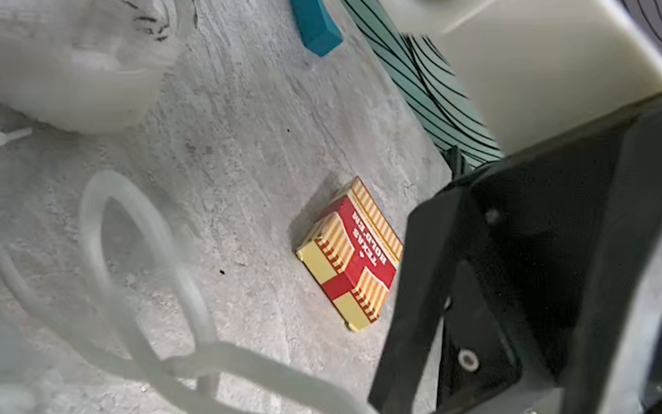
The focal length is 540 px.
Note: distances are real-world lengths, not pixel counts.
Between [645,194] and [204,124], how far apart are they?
26.0 cm

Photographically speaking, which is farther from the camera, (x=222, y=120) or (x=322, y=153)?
(x=322, y=153)

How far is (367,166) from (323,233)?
0.510ft

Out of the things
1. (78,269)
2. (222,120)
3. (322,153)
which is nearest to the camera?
(78,269)

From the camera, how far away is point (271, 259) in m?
0.319

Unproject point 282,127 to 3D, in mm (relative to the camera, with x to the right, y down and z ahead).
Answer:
(-32, -50, 393)

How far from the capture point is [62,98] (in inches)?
8.71

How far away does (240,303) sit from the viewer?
0.925ft

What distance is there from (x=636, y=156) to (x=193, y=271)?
0.207m

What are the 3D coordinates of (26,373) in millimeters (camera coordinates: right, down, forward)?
(-81, 42, 147)

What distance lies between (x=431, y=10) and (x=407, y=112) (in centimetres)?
49.1

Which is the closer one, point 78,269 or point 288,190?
point 78,269

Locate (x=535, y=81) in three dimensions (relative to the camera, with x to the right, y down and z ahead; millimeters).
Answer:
(60, -33, 156)

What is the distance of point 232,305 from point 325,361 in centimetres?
7.1

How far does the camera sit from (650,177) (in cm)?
10.9

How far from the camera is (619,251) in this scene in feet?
0.334

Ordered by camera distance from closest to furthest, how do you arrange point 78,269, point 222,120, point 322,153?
1. point 78,269
2. point 222,120
3. point 322,153

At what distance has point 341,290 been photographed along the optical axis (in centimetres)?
34.2

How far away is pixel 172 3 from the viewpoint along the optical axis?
0.226 meters

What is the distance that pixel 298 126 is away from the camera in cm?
40.9

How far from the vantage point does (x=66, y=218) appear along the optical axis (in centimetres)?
22.8

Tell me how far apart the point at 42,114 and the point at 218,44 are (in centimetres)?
16.3

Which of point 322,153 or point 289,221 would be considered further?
point 322,153
